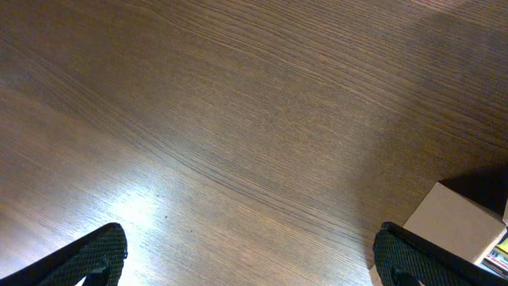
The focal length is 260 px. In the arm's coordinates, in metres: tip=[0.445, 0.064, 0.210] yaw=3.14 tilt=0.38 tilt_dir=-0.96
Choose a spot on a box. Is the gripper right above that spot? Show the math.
Box: at (450, 221)
Spot straight below the gripper: (295, 145)
Error right in the picture ≈ 0.144 m
Error up in the picture ≈ -0.054 m
Picture right, in the arm's axes = (cos(yaw), sin(yaw)) = (cos(3.14), sin(3.14)) = (-1.000, 0.002)
Picture up, in the arm's axes = (-sin(yaw), cos(yaw)) = (-0.002, -1.000)
Move = error right × picture right + error up × picture up = 0.144 × (-1.000, 0.002) + (-0.054) × (-0.002, -1.000) = (-0.144, 0.054) m
Target = tip + move = (0.445, 0.064) + (-0.144, 0.054) = (0.301, 0.118) m
Distance to move = √((-0.144)² + 0.054²) = 0.154 m
Lined up (within 0.02 m)? 0.154 ≥ 0.02, so no
